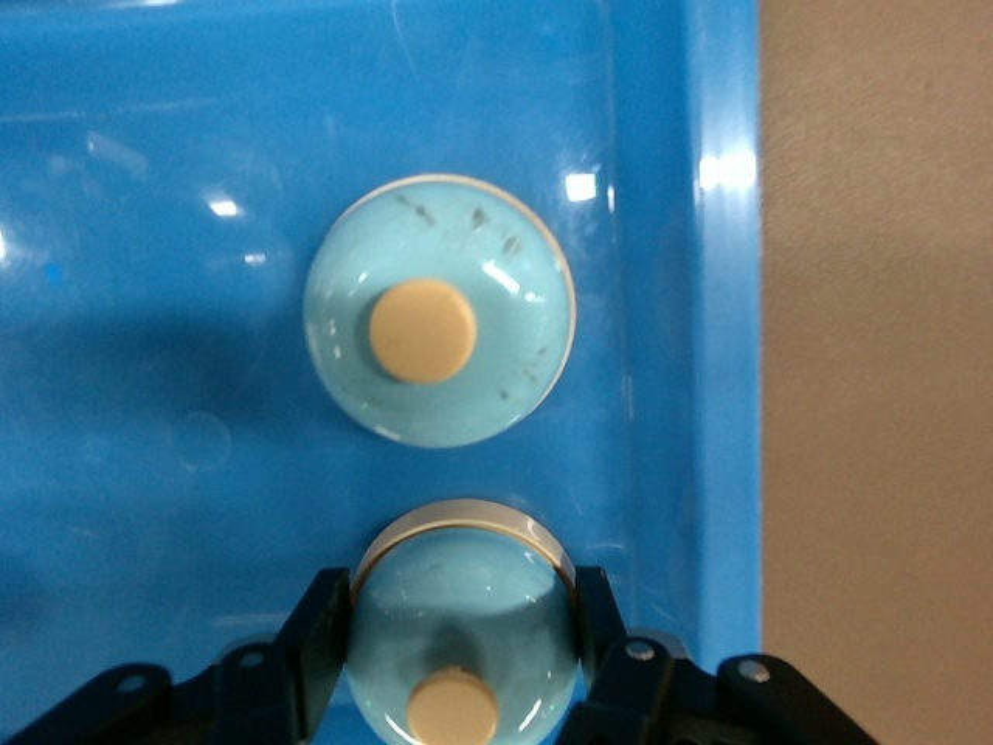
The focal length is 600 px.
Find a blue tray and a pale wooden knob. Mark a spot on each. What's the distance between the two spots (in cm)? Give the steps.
Blue tray: pixel (188, 143), depth ≈ 14.4 cm
Pale wooden knob: pixel (422, 325), depth ≈ 11.0 cm
Gap in the image plane ≈ 7.7 cm
Depth gap = 14.4 − 11.0 = 3.4 cm
Distance = √(gap in the image plane² + depth gap²) = √(7.7² + 3.4²) = 8.4 cm
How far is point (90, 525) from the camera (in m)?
0.16
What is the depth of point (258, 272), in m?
0.15
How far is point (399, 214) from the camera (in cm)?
11.7
